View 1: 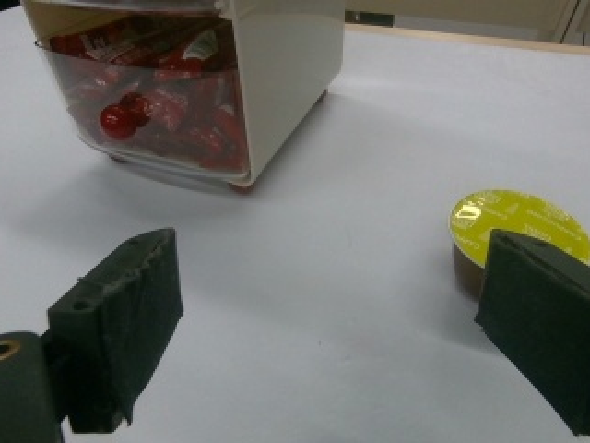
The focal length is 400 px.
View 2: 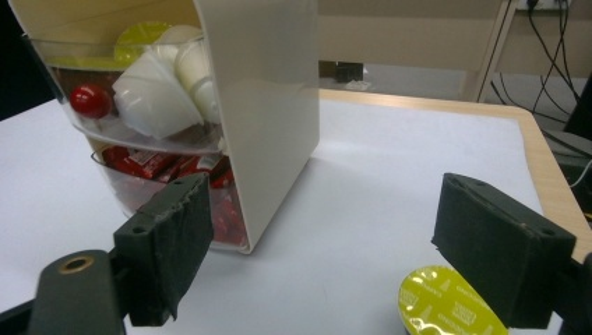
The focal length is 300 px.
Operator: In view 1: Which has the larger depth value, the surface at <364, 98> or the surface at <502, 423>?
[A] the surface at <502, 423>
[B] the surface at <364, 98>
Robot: B
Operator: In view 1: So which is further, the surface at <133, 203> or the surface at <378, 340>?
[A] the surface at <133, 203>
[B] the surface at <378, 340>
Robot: A
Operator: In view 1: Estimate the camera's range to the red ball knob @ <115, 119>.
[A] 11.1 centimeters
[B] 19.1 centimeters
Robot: B
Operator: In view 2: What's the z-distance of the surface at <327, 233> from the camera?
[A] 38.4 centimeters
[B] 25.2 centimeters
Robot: B
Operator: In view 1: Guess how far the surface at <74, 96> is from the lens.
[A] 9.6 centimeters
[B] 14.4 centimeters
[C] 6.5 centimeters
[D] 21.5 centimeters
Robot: D
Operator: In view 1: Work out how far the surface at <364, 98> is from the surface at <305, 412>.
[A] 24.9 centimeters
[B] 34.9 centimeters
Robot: A
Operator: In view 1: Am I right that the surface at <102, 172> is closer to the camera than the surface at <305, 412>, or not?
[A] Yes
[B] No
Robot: B
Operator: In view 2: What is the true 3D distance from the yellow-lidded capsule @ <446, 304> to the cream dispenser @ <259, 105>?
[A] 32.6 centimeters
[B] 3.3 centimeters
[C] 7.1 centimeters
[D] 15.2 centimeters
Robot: D
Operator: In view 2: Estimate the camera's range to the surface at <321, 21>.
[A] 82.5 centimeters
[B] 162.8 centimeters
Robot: B
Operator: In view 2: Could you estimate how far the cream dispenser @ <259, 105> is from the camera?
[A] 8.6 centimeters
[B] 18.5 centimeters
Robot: B
